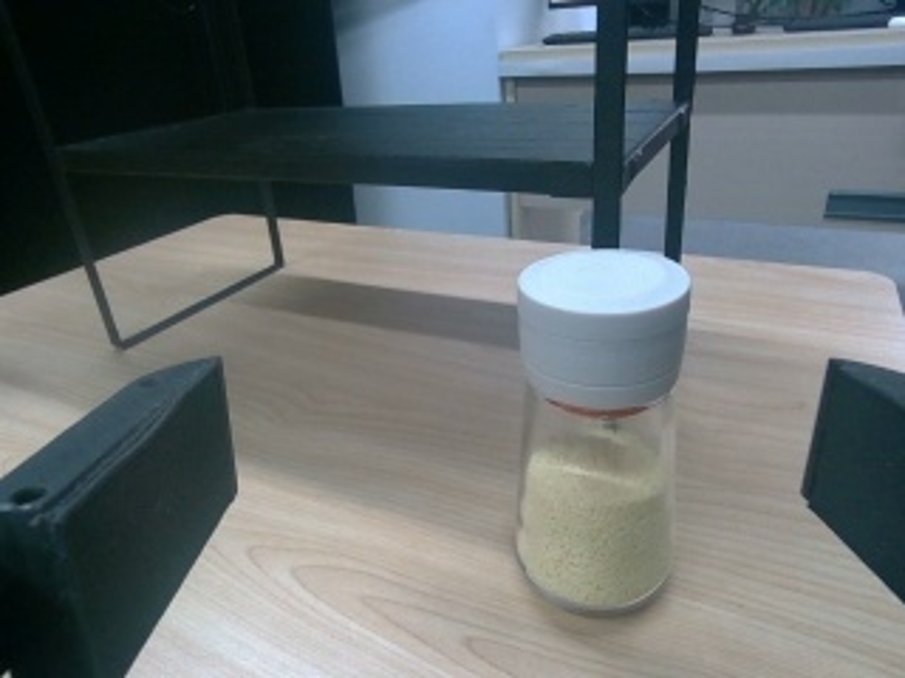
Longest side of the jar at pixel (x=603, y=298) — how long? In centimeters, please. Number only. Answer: 15.1
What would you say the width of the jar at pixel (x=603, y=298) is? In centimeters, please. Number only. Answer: 5.8
